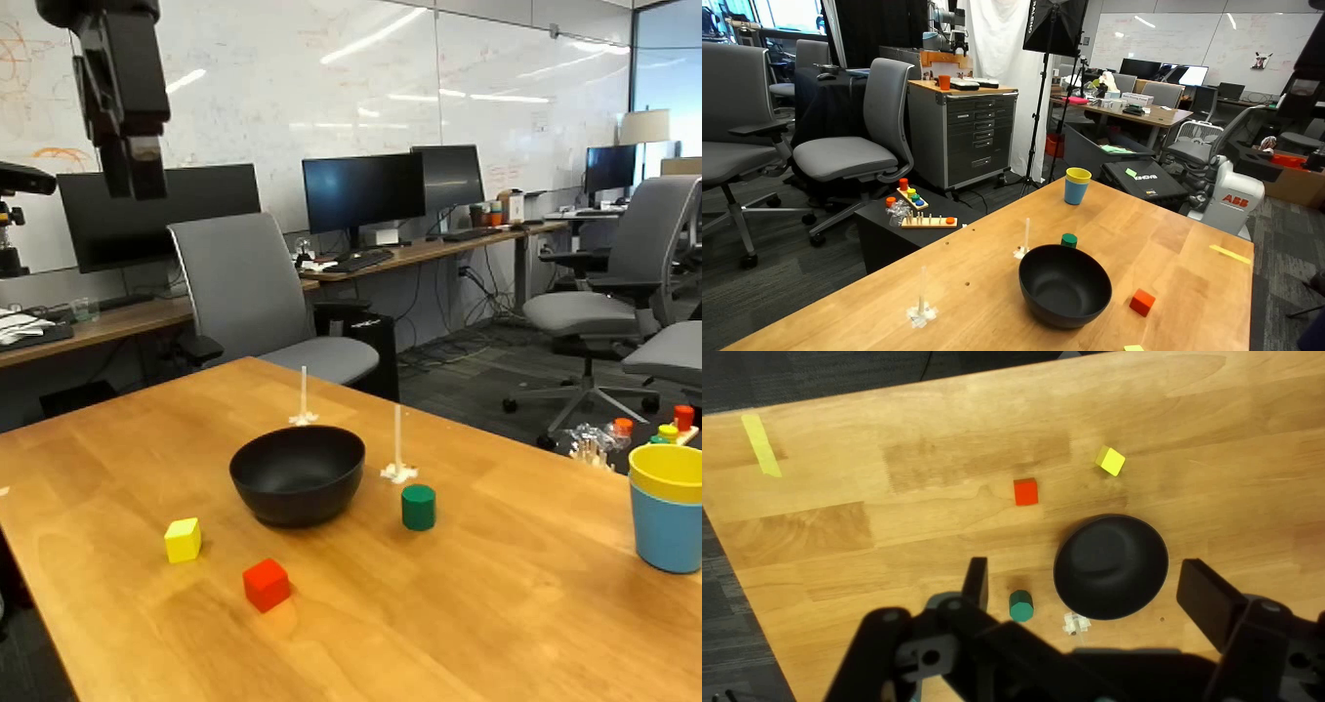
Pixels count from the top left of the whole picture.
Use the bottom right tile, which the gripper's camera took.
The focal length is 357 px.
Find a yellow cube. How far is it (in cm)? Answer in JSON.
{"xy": [1112, 460], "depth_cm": 49.9}
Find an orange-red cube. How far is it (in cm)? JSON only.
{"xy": [1027, 492], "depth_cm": 52.7}
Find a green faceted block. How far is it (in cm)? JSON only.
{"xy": [1021, 605], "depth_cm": 56.8}
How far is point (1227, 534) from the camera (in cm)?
58.1
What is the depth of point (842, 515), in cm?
54.4
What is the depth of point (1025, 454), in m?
0.525
